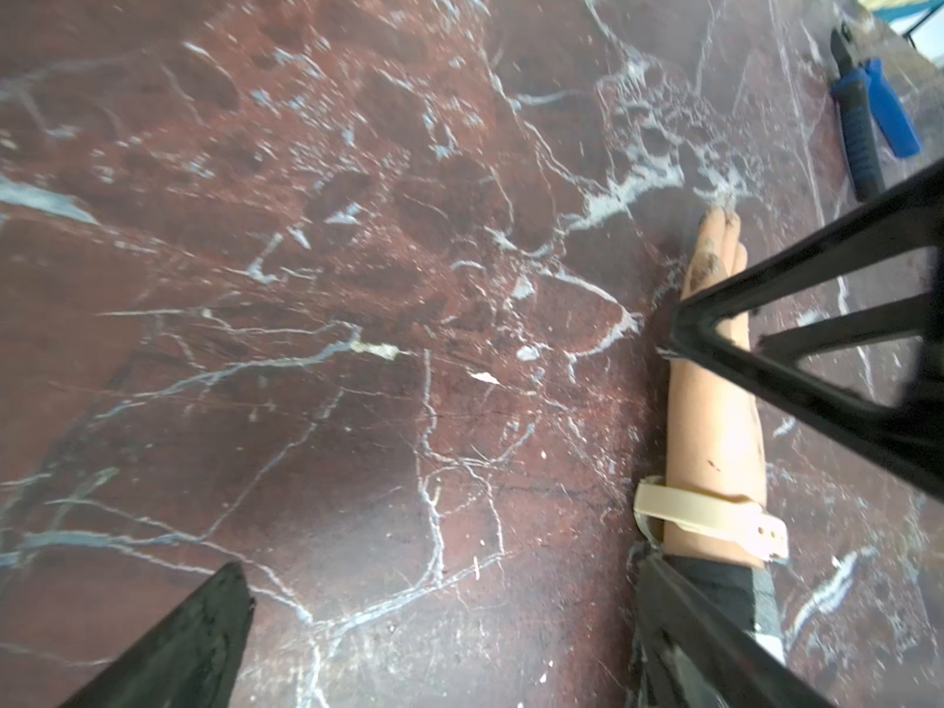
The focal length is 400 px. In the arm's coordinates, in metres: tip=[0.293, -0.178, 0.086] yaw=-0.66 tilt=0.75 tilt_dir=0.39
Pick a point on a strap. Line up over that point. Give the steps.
Strap: pixel (704, 514)
Where the gripper would land: (364, 514)
Offset right in the image ≈ 0.152 m
Offset up in the image ≈ -0.006 m
Image right, in the arm's axes = (cos(yaw), sin(yaw)) = (cos(-0.66), sin(-0.66)) = (0.790, -0.613)
Image up, in the arm's axes = (-sin(yaw), cos(yaw)) = (0.613, 0.790)
Move = offset right × image right + offset up × image up = 0.152 × (0.790, -0.613) + (-0.006) × (0.613, 0.790) = (0.116, -0.098) m
Goal = tip + move = (0.293, -0.178) + (0.116, -0.098) = (0.409, -0.276) m
Distance to move = √(0.116² + (-0.098)²) = 0.152 m
Lined up to begin with (within 0.02 m)? 0.152 ≥ 0.02, so no
